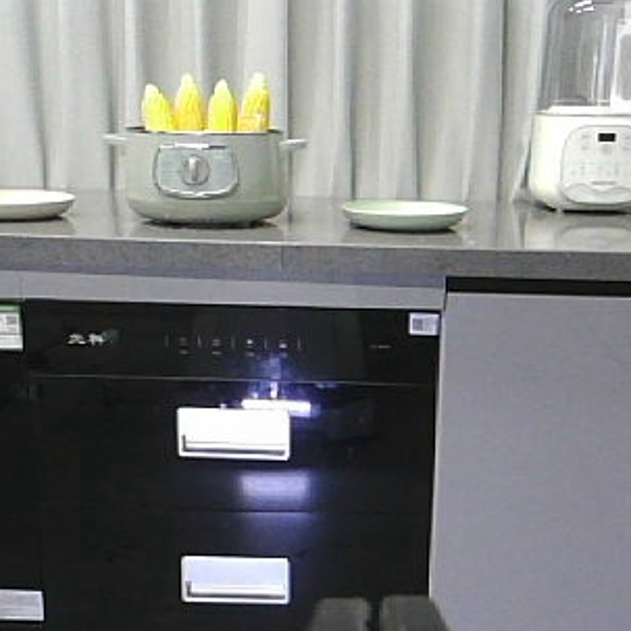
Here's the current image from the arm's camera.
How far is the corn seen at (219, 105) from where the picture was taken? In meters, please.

1.62 m.

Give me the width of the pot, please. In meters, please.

0.13 m.

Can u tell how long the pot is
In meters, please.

0.24 m.

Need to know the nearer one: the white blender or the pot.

The pot.

